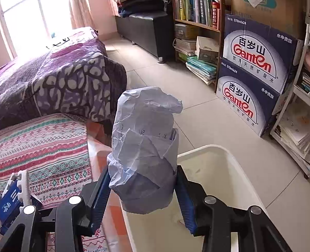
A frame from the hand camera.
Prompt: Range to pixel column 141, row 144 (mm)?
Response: Pixel column 141, row 144 lies at roughly 89 mm from the camera.

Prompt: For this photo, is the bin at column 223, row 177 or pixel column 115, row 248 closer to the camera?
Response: Comparing how far the bin at column 223, row 177 and pixel column 115, row 248 are from the camera, the nearer is pixel column 115, row 248.

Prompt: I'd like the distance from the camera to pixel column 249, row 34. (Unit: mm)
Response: In camera coordinates, pixel column 249, row 34 has a depth of 487 mm.

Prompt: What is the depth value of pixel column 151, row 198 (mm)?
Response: The estimated depth of pixel column 151, row 198 from the camera is 92 mm.

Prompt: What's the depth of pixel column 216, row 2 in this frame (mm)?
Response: The distance from the camera to pixel column 216, row 2 comes out to 564 mm.

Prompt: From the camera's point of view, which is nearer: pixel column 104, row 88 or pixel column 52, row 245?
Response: Looking at pixel column 104, row 88 and pixel column 52, row 245, the camera sits closer to pixel column 52, row 245.

